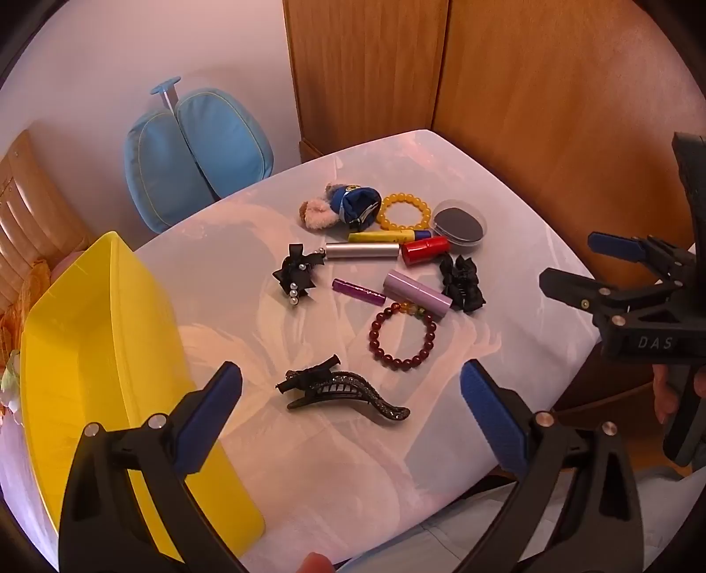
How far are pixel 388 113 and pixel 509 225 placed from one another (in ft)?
1.41

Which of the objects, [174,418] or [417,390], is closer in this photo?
[174,418]

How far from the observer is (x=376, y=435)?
0.22 metres

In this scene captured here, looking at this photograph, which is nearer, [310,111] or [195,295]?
[195,295]

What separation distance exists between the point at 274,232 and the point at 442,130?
0.43 metres

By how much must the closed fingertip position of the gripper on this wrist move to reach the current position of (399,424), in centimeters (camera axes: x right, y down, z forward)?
(4.7, 9.2, 9.6)

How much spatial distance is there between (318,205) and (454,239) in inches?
6.81

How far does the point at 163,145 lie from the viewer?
520 mm

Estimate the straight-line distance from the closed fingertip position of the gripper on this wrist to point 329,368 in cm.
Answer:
11.9

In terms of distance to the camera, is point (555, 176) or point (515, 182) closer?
point (555, 176)

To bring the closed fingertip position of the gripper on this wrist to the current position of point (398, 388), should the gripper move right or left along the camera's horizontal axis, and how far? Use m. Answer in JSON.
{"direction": "right", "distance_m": 0.047}

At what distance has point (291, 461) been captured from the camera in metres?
0.21

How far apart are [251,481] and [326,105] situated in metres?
1.01

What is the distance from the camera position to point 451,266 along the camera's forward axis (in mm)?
289

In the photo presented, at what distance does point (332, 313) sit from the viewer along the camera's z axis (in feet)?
0.93

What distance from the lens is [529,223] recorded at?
1.136 feet

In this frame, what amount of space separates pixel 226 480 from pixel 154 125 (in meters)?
0.78

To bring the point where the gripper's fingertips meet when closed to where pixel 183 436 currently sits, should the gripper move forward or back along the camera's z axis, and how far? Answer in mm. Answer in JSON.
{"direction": "back", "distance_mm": 67}

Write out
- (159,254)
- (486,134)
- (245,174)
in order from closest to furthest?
(159,254), (486,134), (245,174)

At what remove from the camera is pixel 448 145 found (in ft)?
1.46

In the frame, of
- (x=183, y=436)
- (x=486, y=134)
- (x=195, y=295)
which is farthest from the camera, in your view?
(x=486, y=134)

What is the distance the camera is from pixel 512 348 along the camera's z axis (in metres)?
0.26

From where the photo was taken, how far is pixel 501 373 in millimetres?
243

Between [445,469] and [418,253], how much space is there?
23.1cm

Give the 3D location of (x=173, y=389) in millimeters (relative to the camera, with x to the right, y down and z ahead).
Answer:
(-155, 88, 188)

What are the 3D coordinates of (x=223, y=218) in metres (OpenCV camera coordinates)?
(-0.186, -0.104, 0.359)

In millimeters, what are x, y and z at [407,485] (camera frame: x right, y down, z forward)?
(52, 180, 195)
